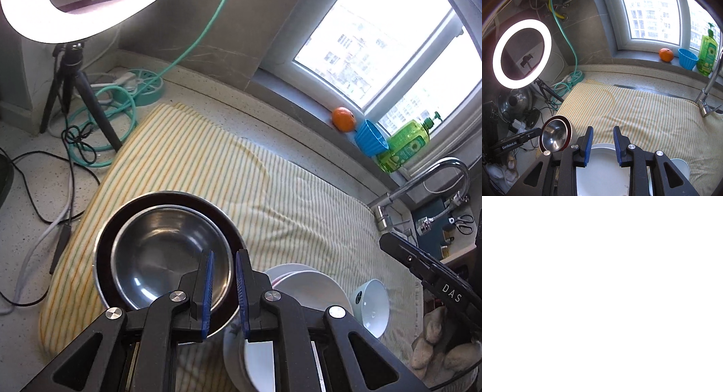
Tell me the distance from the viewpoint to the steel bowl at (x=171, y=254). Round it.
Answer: 0.20 m
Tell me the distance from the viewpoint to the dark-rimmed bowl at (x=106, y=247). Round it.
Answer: 0.15 m
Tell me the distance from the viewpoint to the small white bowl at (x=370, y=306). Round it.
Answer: 0.30 m
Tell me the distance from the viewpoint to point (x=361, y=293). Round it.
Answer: 0.27 m
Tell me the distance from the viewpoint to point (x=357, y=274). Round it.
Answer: 0.36 m
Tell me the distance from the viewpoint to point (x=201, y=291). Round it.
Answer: 0.08 m
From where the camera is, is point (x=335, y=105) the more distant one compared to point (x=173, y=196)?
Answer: yes
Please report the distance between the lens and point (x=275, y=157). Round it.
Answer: 0.41 m
